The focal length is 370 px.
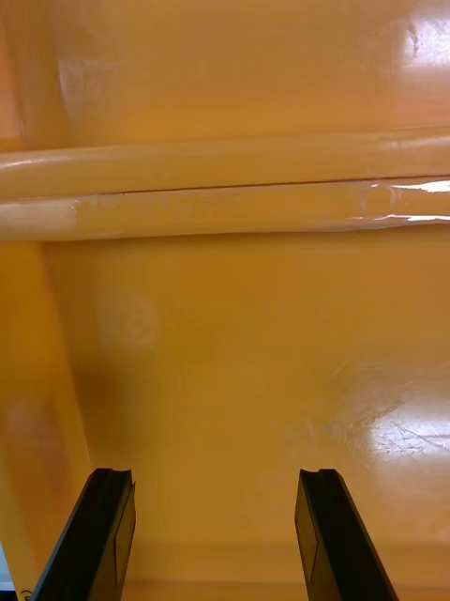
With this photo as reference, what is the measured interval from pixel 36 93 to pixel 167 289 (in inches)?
4.47

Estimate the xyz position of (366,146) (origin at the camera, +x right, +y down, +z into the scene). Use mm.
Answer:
(46, -48, 114)

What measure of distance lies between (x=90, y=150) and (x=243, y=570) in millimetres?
295

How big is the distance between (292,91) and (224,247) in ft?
0.259

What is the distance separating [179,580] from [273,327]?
21.7 centimetres

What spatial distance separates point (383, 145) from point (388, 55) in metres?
0.081

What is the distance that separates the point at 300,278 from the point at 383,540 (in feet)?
0.656

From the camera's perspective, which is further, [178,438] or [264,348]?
[178,438]

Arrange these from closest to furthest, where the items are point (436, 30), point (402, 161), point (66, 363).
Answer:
point (402, 161), point (436, 30), point (66, 363)

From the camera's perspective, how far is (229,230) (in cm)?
12.4

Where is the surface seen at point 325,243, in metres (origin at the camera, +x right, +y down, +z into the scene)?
(0.056, -0.029, 0.190)

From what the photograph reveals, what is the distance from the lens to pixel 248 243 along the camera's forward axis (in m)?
0.192

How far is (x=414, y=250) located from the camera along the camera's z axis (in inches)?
7.42

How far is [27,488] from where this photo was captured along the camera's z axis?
0.182 metres

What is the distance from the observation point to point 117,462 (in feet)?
0.796

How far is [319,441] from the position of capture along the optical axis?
0.229 m

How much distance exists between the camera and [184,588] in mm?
274

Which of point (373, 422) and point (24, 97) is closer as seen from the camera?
point (24, 97)

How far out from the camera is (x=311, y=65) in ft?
0.543

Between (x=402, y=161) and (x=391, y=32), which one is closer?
(x=402, y=161)

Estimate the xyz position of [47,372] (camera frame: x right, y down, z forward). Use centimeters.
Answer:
(-9.3, 3.9, 20.2)

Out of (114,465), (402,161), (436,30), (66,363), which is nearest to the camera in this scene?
(402,161)

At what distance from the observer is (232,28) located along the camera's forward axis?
0.163 meters
